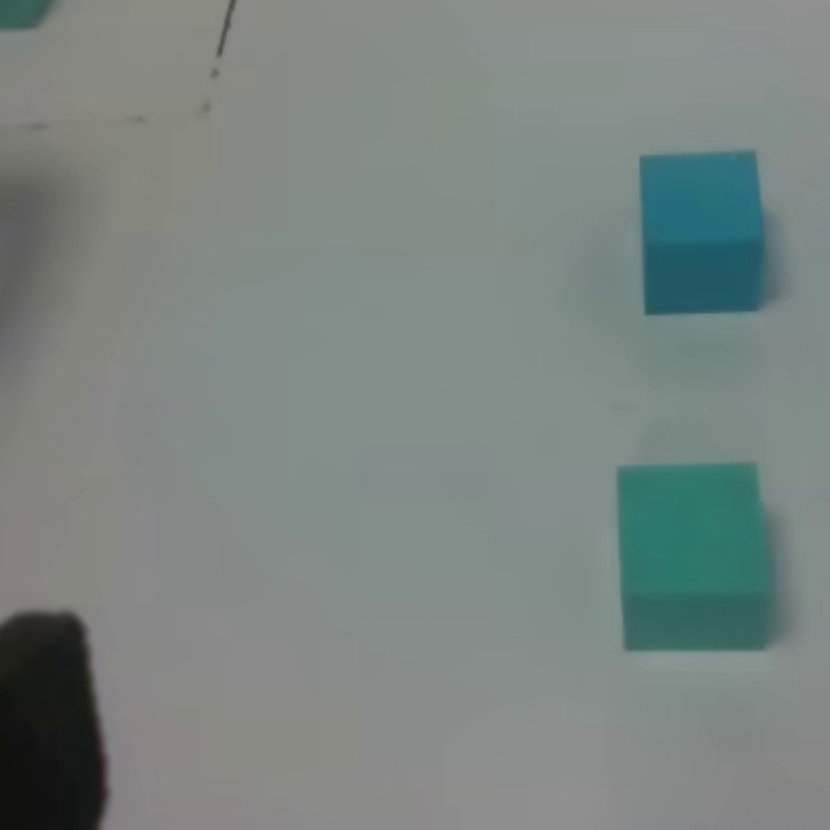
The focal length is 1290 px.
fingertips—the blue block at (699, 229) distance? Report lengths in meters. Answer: Approximately 0.272 meters.
